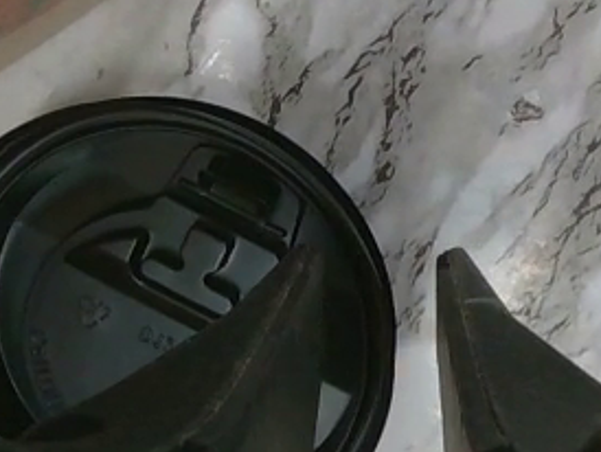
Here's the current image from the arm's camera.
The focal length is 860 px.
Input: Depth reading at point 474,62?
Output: 18 centimeters.
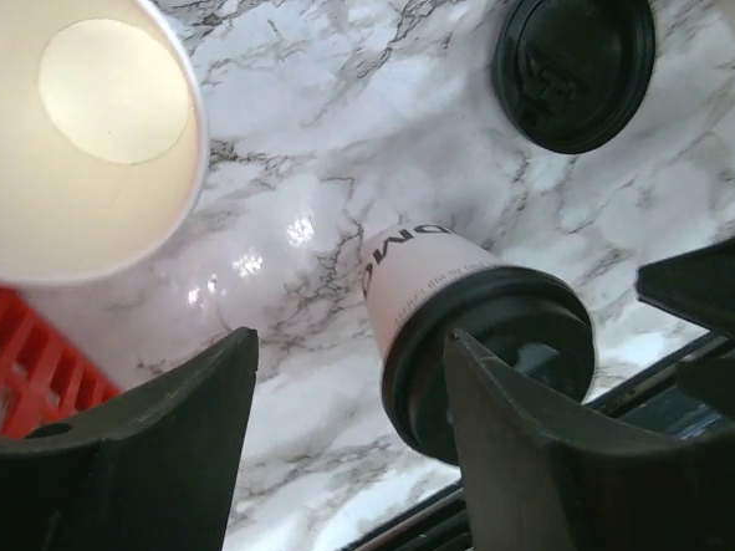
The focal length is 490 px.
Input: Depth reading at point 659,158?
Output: 30 centimeters.
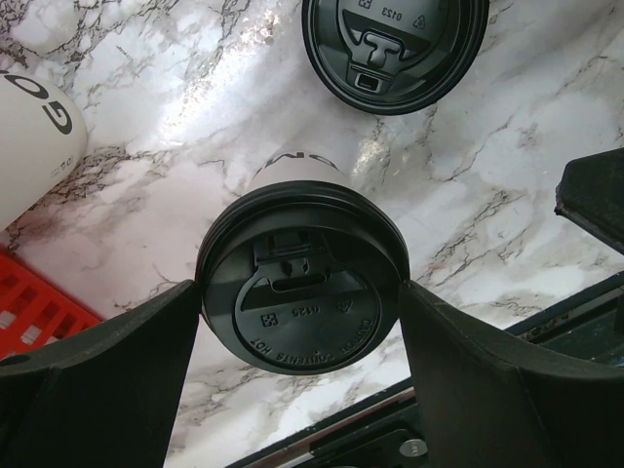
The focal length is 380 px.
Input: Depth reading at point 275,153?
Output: 24 centimeters.
